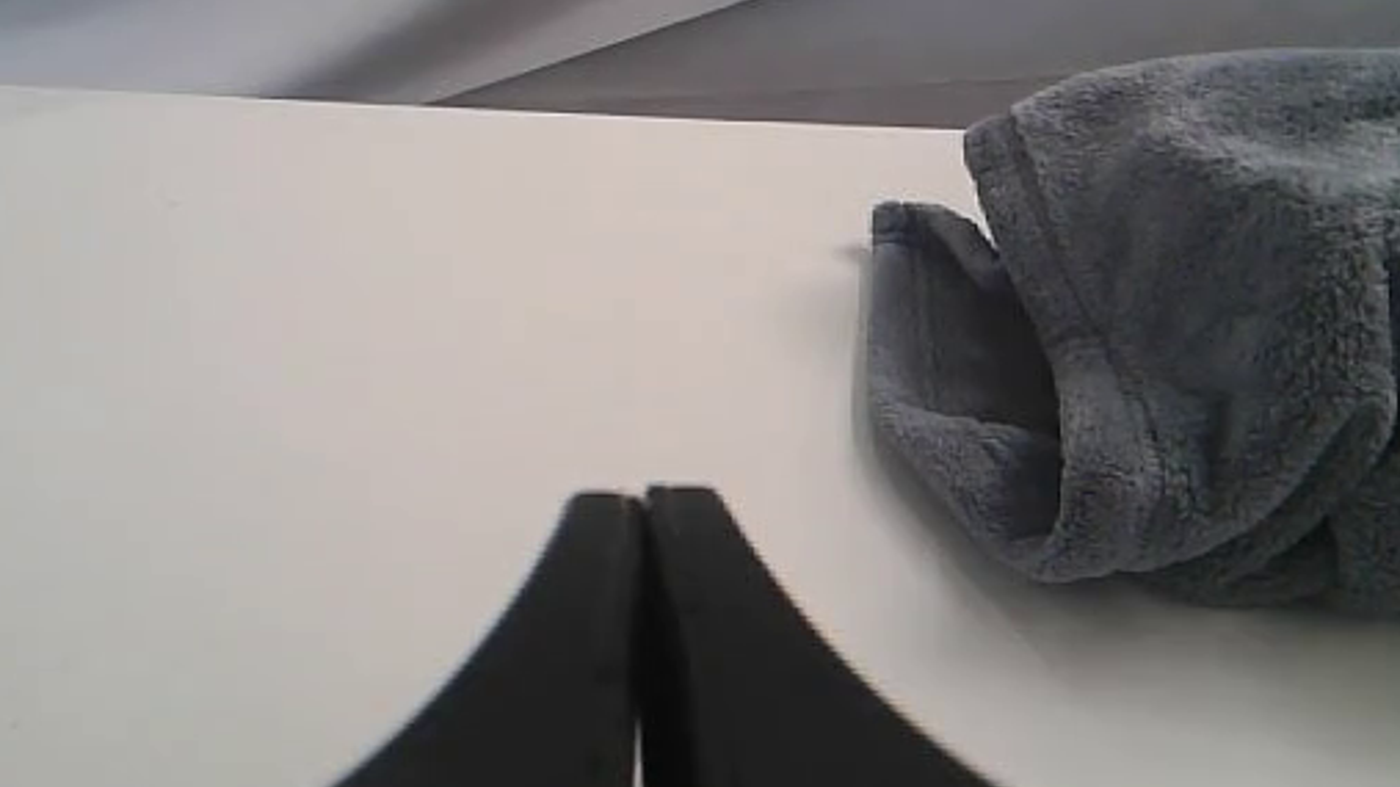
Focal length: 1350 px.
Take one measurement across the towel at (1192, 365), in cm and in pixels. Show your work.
Real size: about 16.3 cm
Opposite edges: (1192, 59), (1192, 600)
Size in the image = 600 - 59 = 541 px
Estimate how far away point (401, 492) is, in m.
0.411
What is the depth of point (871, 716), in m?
0.078
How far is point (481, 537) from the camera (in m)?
0.393
